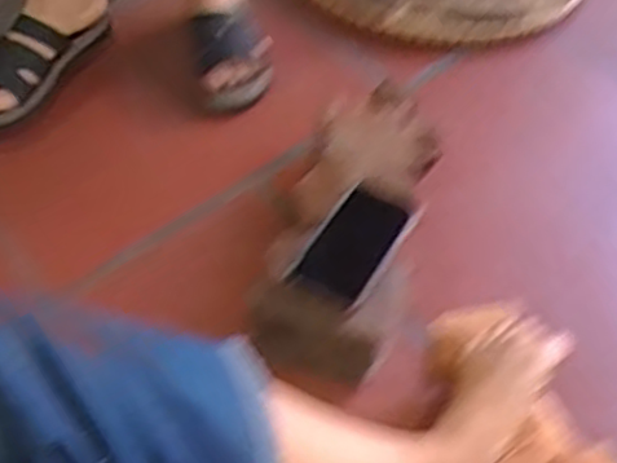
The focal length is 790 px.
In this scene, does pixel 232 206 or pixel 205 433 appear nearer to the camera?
pixel 205 433

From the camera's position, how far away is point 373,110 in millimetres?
919

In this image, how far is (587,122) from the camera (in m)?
1.01

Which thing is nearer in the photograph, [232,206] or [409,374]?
[409,374]

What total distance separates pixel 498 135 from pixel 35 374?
2.216ft

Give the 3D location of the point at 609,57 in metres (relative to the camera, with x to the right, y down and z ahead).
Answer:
(0.427, -0.246, 1.082)

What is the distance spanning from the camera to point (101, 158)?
3.236 ft

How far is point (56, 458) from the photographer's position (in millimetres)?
427

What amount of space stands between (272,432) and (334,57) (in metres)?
0.65

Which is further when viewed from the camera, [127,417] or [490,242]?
[490,242]

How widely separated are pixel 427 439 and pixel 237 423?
0.581 feet

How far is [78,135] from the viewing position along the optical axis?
3.214 feet

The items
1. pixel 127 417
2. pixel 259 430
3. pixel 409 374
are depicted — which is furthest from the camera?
pixel 409 374

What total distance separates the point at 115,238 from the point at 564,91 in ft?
2.01

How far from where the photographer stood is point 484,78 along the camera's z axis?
1.01 m

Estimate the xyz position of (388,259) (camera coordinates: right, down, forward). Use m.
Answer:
(0.078, 0.026, 0.763)

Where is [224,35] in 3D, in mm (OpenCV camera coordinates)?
(-106, -251, 1007)

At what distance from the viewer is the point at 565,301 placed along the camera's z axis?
2.795 feet

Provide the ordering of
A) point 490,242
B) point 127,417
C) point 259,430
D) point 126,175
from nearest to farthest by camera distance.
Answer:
point 127,417
point 259,430
point 490,242
point 126,175

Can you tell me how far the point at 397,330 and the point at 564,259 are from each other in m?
0.24

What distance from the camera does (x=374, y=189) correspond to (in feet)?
2.61

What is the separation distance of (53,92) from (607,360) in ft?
2.31

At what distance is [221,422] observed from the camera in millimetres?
504
